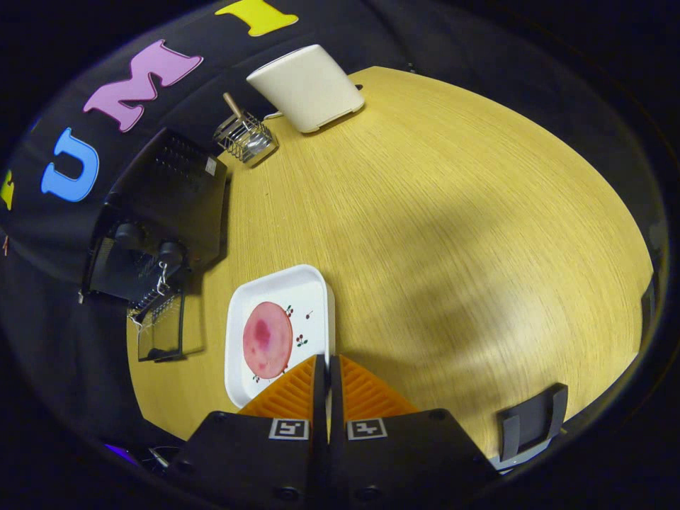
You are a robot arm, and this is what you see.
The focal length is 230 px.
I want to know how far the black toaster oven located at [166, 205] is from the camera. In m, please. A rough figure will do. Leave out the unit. 0.23
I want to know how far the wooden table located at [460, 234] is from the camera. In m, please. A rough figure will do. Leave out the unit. 0.17
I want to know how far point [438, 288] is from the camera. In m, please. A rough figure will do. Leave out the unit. 0.17
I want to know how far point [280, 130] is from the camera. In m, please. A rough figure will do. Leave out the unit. 0.41
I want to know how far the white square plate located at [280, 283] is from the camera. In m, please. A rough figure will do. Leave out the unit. 0.21
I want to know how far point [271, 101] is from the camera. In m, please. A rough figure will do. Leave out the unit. 0.25
